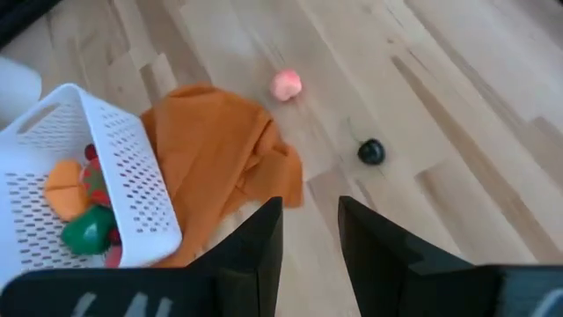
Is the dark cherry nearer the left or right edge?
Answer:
Right
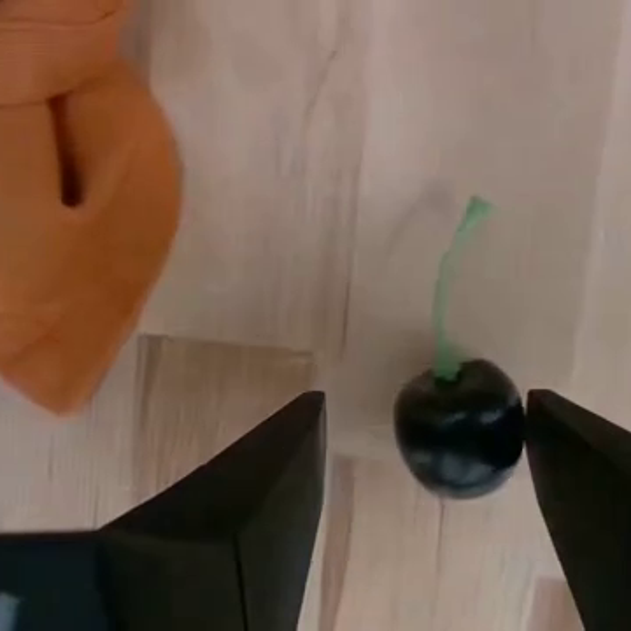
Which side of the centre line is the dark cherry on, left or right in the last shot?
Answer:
Right
